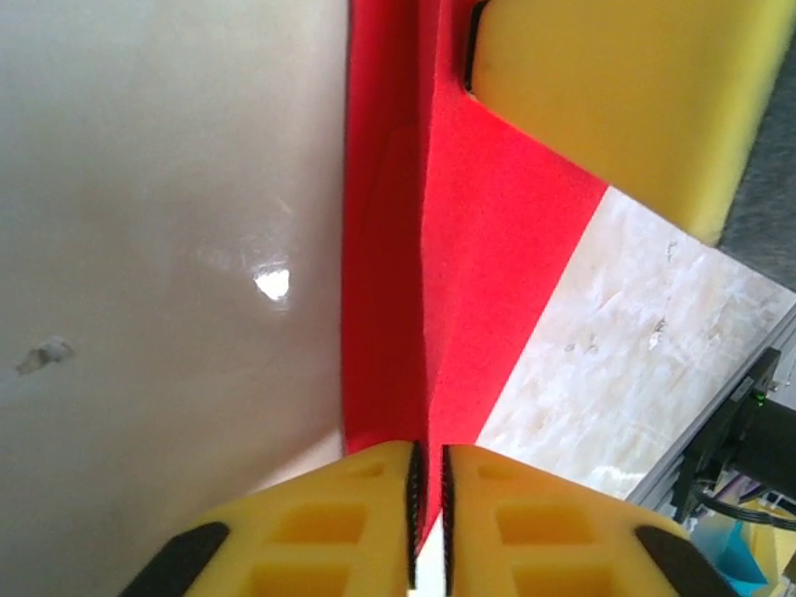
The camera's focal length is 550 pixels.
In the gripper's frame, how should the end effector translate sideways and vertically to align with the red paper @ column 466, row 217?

right 0.7 cm / up 3.4 cm

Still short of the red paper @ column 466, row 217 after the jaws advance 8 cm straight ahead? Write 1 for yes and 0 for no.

0

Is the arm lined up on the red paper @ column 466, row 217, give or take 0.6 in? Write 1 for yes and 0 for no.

0

